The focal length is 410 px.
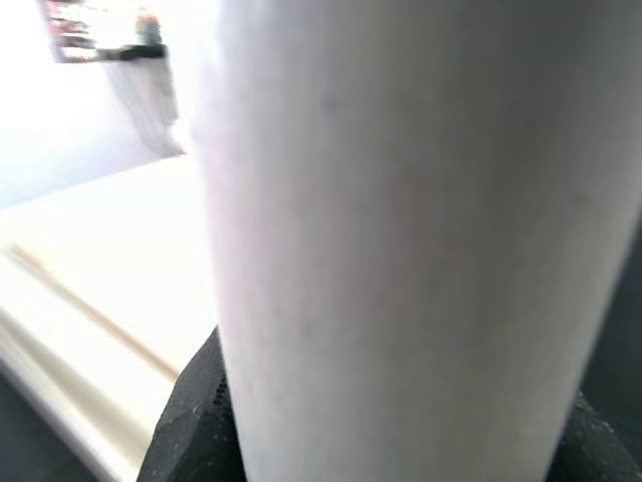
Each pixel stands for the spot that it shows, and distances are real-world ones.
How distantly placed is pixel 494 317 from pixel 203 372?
0.05 metres

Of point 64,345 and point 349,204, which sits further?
point 64,345

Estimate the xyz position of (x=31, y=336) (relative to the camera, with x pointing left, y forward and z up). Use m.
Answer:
(0.151, 0.210, -0.048)

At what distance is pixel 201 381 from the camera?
6.6 cm

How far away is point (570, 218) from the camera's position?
0.145ft

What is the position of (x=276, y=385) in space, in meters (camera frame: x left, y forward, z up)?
(0.006, 0.056, -0.020)

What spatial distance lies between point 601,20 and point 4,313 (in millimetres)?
283

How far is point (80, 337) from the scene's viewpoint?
0.21 metres

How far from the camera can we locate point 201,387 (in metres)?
0.07

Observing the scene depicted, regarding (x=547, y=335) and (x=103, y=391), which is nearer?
(x=547, y=335)

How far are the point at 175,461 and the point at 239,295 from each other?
2.5 cm

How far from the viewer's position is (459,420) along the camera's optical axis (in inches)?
2.14

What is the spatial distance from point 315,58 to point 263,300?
0.03 meters

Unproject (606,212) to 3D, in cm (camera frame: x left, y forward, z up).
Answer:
(-3.3, 4.6, 0.4)

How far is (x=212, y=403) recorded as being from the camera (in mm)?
63

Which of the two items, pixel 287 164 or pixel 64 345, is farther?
pixel 64 345

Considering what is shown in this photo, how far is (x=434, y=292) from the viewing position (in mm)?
46

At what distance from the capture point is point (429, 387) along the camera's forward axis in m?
0.05

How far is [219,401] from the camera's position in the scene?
2.50 inches

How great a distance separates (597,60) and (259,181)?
3.6 cm
